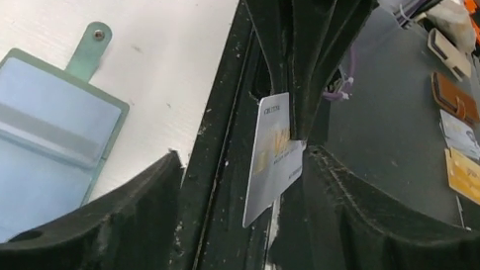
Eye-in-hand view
Check: the silvery-white credit card at <275, 160> lies to the left of the end effector? Write 1 for yes and 0 for no.
0
I'd like the distance from the camera to the silvery-white credit card at <275, 160>. Give it in metres. No need to be exact.
0.18
